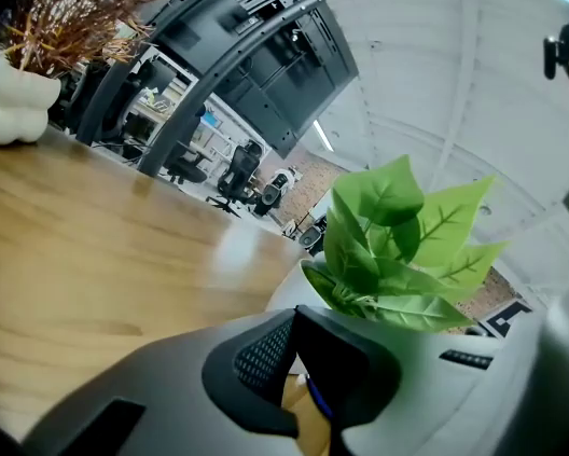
Taking the point at <263, 377> as the reference, the point at <314, 177> is farther away by 4.0m.
The camera sees the point at <258, 154> at a depth of 2.0m.
In the real scene, the point at <258, 154> and the point at <314, 177> are separated by 2.4m, point to point.
